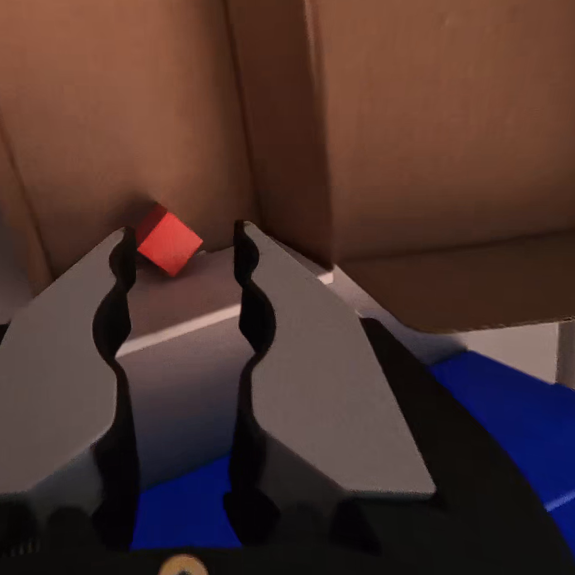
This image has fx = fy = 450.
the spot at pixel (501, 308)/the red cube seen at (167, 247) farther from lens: The red cube seen at (167, 247).
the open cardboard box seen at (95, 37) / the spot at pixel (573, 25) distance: 0.15 metres.
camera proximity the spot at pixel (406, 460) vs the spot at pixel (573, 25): The spot at pixel (406, 460).
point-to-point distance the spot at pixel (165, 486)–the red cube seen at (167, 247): 0.14 metres.
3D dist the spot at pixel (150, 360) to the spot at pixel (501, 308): 0.15 metres.
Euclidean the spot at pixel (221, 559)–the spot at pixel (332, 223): 0.13 metres.
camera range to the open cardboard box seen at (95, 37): 0.16 metres.
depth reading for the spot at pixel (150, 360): 0.21 metres.
